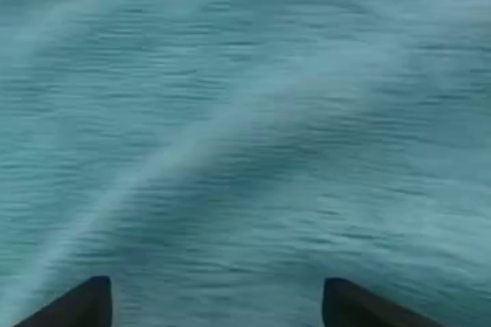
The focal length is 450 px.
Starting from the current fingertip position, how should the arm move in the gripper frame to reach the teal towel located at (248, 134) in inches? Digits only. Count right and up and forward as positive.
[0.3, 1.4, 1.2]
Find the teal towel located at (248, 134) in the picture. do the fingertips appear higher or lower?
lower
